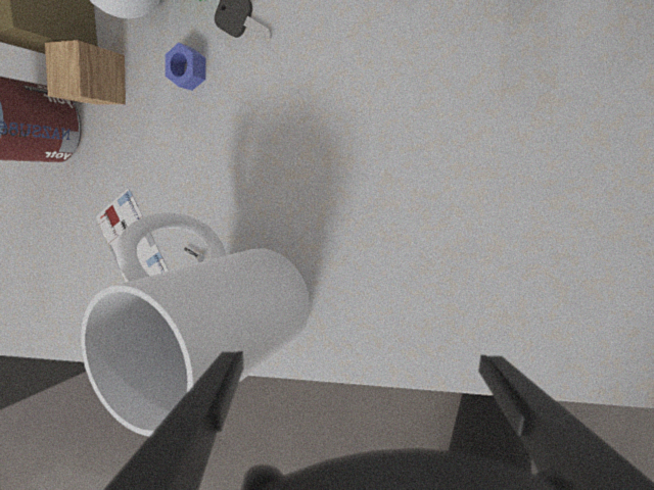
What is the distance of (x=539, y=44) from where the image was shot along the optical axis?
198 millimetres

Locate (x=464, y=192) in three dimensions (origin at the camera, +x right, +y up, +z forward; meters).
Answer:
(0.078, 0.030, 0.224)

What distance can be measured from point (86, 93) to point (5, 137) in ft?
0.237

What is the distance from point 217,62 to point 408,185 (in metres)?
0.164

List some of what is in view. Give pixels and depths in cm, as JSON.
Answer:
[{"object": "card", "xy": [117, 223], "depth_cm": 34.9}, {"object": "mug", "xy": [199, 313], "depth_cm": 19.0}, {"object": "nut", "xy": [179, 64], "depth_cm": 28.9}, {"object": "cube", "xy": [85, 72], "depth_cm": 29.1}, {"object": "key", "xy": [238, 18], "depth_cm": 26.4}, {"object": "block", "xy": [46, 22], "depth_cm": 29.1}]

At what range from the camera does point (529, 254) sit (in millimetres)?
214

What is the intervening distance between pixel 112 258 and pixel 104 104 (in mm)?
134

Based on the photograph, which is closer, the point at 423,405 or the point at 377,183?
the point at 377,183

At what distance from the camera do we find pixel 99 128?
0.341m

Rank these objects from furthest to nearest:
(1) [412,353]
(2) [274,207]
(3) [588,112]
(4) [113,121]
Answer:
(4) [113,121]
(2) [274,207]
(1) [412,353]
(3) [588,112]

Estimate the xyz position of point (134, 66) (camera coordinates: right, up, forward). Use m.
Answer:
(-0.153, 0.142, 0.314)

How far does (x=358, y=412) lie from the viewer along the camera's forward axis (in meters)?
0.638

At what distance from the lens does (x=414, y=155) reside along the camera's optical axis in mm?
232

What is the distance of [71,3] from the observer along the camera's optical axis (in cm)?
30.6

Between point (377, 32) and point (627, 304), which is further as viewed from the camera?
point (377, 32)

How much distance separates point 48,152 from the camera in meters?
0.335

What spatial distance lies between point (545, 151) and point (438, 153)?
5.4cm

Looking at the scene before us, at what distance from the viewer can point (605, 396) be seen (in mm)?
209
